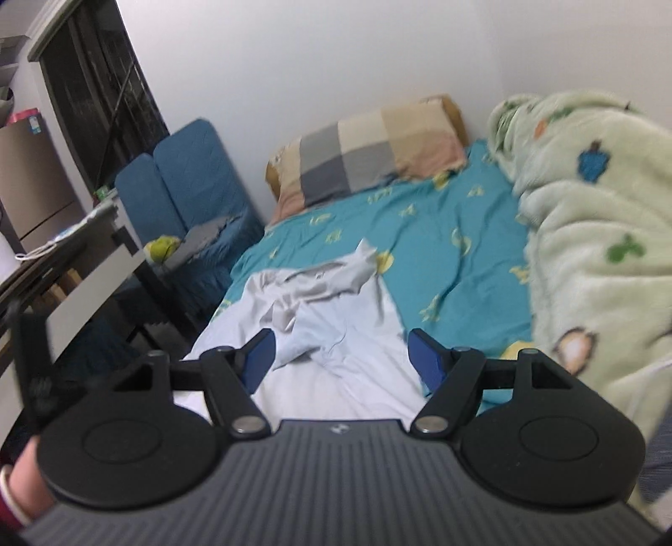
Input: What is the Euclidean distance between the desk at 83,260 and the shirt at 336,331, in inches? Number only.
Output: 31.6
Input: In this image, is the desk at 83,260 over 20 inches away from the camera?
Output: yes
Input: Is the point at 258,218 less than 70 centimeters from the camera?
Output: no
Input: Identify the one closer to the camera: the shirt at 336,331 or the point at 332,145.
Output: shirt at 336,331
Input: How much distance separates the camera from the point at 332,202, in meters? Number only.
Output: 1.010
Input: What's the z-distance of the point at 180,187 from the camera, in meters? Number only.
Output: 1.381
